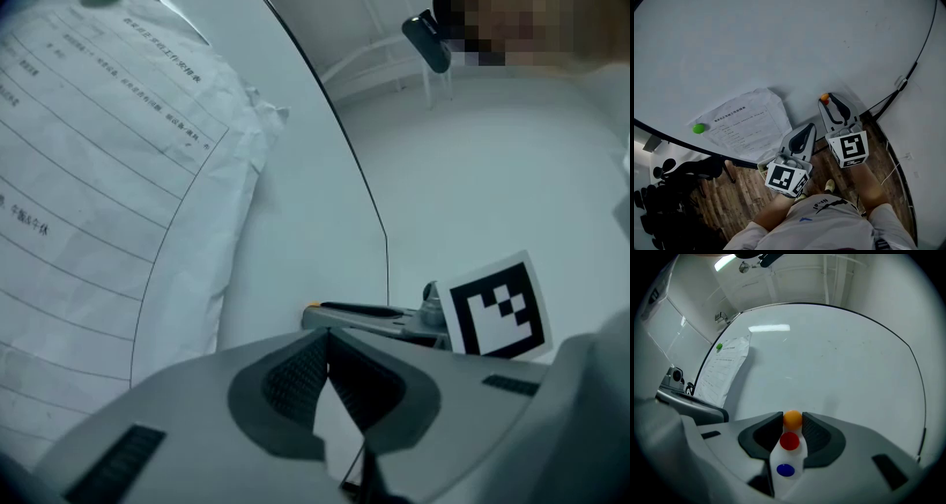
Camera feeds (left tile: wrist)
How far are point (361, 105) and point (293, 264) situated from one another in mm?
2314

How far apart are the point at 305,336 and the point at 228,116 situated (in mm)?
150

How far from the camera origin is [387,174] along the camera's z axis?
45.81 inches

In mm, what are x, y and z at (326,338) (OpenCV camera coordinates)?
(7, 54, 103)

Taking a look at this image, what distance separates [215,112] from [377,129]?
178.3 centimetres

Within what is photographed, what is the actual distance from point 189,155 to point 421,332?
167 mm

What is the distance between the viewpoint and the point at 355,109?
164.0 centimetres

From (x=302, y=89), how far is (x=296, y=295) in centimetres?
30.0

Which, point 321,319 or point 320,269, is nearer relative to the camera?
point 321,319

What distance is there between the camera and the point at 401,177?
43.16 inches

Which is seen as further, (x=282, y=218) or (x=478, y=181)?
(x=478, y=181)

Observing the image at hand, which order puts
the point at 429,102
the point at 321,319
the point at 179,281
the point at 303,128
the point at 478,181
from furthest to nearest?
the point at 429,102
the point at 478,181
the point at 303,128
the point at 321,319
the point at 179,281

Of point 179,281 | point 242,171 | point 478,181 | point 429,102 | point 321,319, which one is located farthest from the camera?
point 429,102

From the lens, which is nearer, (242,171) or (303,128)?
(242,171)

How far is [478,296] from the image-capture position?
72 mm

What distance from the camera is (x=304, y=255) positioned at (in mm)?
191

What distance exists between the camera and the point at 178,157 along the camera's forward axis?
6.9 cm

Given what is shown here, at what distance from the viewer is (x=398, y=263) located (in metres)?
0.945

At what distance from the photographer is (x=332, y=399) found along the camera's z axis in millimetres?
214

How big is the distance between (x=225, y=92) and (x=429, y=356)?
0.198 m

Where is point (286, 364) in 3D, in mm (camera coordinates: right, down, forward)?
(-12, 48, 68)

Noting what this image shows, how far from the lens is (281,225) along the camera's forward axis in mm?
160

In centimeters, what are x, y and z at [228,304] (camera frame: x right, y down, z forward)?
(-5.6, 3.5, 10.6)
